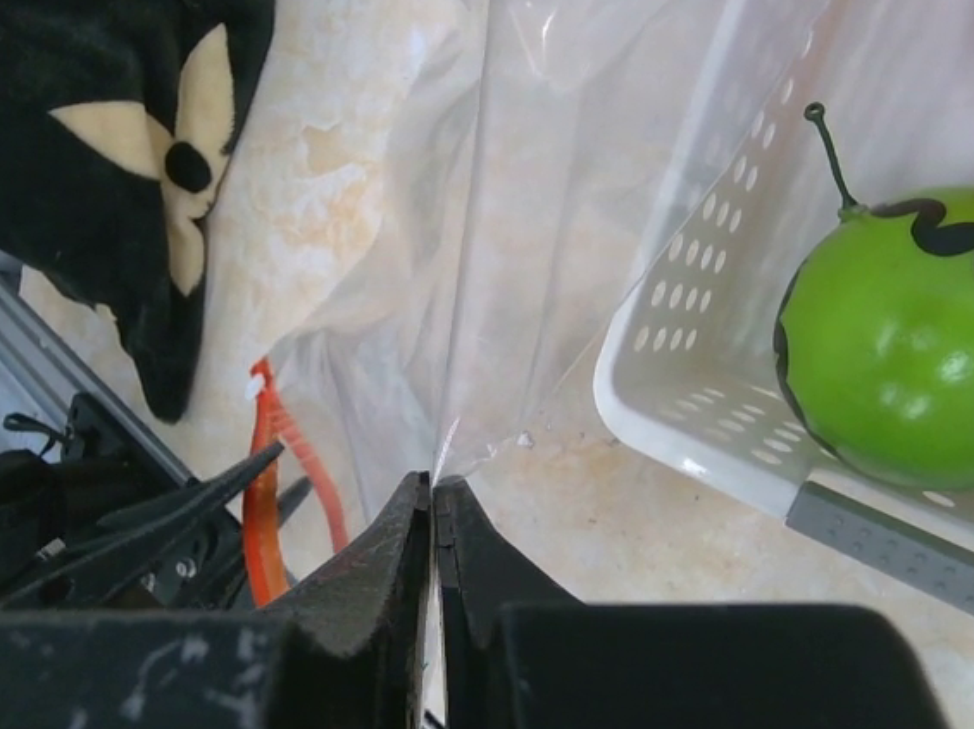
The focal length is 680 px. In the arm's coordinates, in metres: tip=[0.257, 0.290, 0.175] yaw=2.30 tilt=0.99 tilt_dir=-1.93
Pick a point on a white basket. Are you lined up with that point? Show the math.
White basket: at (886, 37)
Spot straight below the gripper: (663, 424)
Offset right in the picture ≈ 0.077 m
Offset up in the picture ≈ 0.135 m
Picture right, in the arm's axes = (cos(yaw), sin(yaw)) = (cos(2.30), sin(2.30)) = (-0.666, 0.746)
Picture up, in the arm's axes = (-sin(yaw), cos(yaw)) = (-0.746, -0.666)
Move = offset right * picture right + offset up * picture up = 0.077 * (-0.666, 0.746) + 0.135 * (-0.746, -0.666) = (-0.152, -0.032) m
New position = tip + move = (0.257, 0.290) + (-0.152, -0.032) = (0.105, 0.258) m
Distance to move = sqrt((-0.152)^2 + (-0.032)^2) = 0.155 m
Lined up (within 0.02 m)? 0.155 >= 0.02, so no
